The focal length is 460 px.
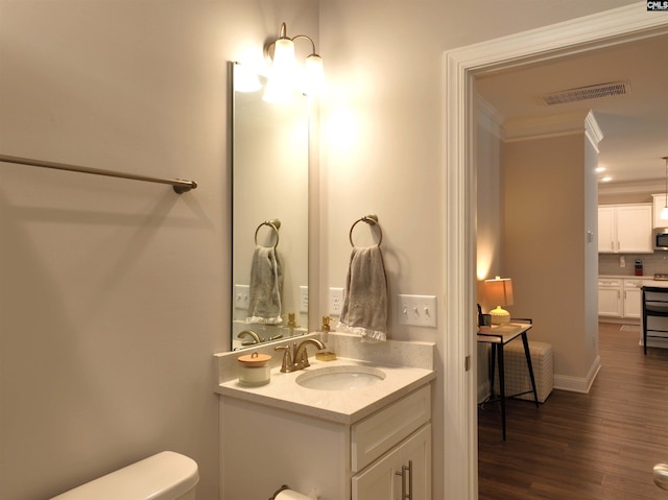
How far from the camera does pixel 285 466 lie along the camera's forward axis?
5.05ft

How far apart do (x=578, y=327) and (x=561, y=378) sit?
540 mm

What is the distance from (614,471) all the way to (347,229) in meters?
2.32

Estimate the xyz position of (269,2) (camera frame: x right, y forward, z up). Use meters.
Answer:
(-0.27, 1.94, 1.03)

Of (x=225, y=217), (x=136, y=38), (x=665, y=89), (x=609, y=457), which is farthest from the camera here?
(x=665, y=89)

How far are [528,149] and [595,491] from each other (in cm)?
321

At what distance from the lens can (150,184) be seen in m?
1.48

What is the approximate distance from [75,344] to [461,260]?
133cm

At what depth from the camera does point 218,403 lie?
170cm

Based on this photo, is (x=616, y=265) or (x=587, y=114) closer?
(x=587, y=114)

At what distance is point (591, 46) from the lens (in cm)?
156

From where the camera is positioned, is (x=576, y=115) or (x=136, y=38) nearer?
(x=136, y=38)

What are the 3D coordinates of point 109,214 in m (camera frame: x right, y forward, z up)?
(-0.66, 1.36, 0.10)

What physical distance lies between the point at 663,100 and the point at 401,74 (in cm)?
324

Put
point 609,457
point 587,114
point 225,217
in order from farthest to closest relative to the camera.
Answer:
point 587,114 → point 609,457 → point 225,217

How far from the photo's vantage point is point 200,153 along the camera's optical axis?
1.65 meters

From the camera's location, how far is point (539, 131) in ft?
15.1

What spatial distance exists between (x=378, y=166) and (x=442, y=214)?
0.36m

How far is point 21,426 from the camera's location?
1.16 meters

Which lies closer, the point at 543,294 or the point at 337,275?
the point at 337,275

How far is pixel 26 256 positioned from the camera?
118cm

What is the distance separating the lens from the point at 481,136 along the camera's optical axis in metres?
4.12

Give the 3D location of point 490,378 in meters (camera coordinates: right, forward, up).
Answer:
(1.42, 4.22, -1.17)
